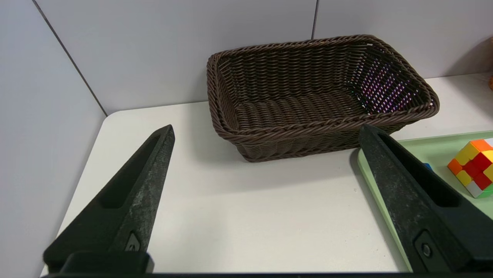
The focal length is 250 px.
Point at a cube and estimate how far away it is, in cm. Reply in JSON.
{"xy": [474, 165], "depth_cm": 31.9}
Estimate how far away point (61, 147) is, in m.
0.36
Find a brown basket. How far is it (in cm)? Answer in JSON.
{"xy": [319, 127], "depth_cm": 29.6}
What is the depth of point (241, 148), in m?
0.35
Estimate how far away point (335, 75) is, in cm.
46.1
